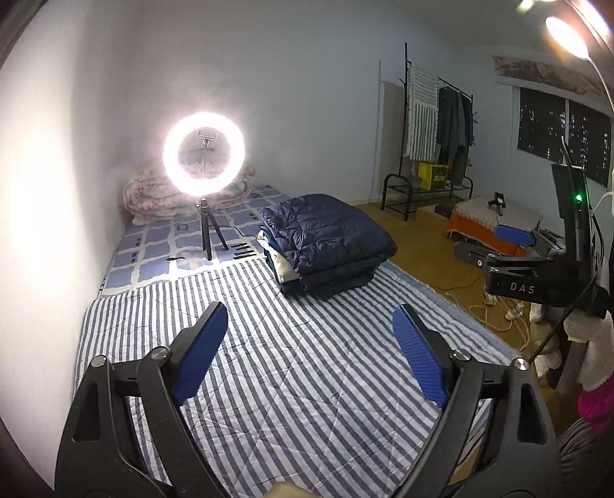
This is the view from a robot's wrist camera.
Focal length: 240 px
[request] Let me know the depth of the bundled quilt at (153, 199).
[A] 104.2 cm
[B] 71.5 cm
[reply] A
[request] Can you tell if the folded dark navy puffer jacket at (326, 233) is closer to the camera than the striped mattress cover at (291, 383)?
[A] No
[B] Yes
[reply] A
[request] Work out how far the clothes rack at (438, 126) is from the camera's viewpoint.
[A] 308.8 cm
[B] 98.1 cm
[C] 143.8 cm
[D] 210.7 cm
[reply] D
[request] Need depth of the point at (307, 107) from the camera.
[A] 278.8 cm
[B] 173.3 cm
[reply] B
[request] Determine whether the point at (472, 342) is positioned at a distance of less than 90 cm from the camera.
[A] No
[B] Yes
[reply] B
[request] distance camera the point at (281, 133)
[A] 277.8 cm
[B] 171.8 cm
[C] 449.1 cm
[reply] B
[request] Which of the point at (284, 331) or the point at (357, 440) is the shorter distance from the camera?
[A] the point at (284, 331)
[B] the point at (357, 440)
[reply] B
